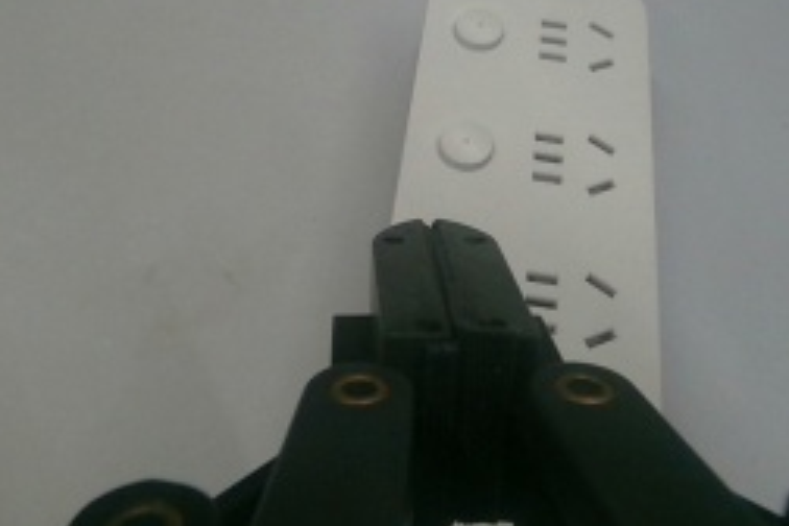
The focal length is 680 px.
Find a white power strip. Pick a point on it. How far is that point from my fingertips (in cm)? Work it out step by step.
Where the fingertips would meet: at (406, 274), depth ~ 11.2 cm
White power strip: at (527, 164), depth ~ 18.0 cm
Ahead = object depth - fingertip depth = 18.0 - 11.2 = 6.8 cm
Right of the fingertips ~ 3.7 cm
Down from the fingertips ~ -2.5 cm
Total distance = sqrt(ahead**2 + right**2 + down**2) = sqrt(6.8**2 + 3.7**2 + (-2.5)**2) = 8.1 cm
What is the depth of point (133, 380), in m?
0.183
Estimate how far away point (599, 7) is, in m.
0.207
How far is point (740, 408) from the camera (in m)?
0.184
